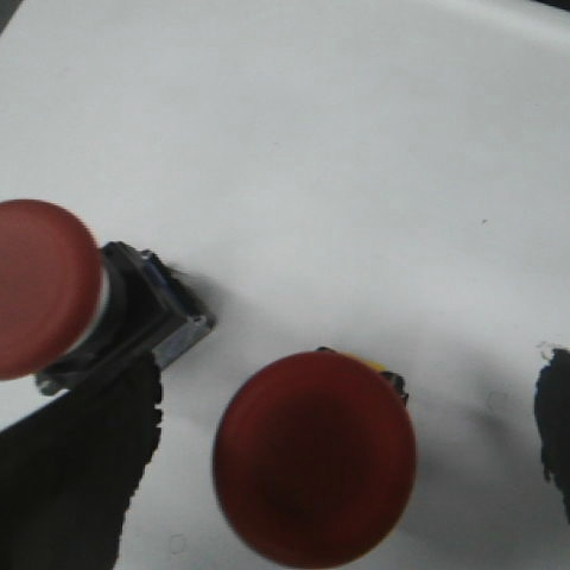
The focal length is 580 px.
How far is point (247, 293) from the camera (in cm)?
19.5
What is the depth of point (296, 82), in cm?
21.5
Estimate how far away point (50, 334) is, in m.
0.119
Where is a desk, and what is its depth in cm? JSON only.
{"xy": [387, 154], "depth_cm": 20.5}
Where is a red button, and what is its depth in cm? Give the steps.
Position in the image: (314, 457)
Opposite edges: (213, 457), (416, 457)
Apparent size = 416 - 213 = 203 px
Real size: about 3.9 cm
Distance = focal length * real size / apparent size = 580 * 3.9 / 203 = 11.1 cm
